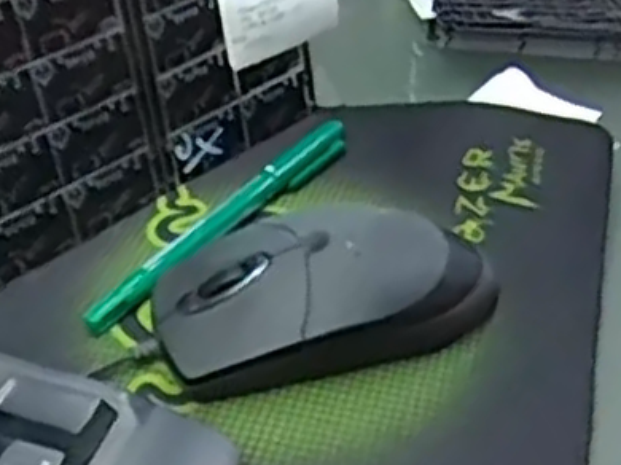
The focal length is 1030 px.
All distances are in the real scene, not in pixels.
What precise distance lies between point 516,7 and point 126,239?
215mm

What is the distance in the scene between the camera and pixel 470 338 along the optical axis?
35.0 centimetres

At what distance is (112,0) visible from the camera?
1.186ft

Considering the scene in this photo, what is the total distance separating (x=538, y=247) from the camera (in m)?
0.377

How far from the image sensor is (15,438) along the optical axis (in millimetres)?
280

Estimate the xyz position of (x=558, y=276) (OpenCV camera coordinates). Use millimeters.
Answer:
(89, 16, 366)

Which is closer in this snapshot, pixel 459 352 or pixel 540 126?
pixel 459 352

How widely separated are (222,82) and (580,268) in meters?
0.158

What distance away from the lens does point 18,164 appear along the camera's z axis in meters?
0.356

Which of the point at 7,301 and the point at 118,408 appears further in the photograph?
the point at 7,301

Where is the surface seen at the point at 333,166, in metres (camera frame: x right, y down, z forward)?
(0.010, -0.027, 0.423)

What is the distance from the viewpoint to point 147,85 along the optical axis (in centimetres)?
38.4

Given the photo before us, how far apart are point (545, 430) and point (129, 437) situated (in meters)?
0.122

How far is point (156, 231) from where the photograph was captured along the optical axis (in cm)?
39.3

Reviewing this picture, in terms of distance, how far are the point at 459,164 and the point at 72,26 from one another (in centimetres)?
15.7

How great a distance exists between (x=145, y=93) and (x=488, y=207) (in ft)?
0.445

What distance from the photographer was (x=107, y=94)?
1.224ft

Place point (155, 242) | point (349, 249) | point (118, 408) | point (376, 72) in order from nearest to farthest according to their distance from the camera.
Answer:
point (118, 408), point (349, 249), point (155, 242), point (376, 72)

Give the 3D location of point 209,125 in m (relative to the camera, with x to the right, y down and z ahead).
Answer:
(-0.040, -0.043, 0.415)

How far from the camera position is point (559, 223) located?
38.5 centimetres

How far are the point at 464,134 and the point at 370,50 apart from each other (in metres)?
0.324

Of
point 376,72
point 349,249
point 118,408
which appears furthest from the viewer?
point 376,72

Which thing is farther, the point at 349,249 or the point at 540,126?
the point at 540,126
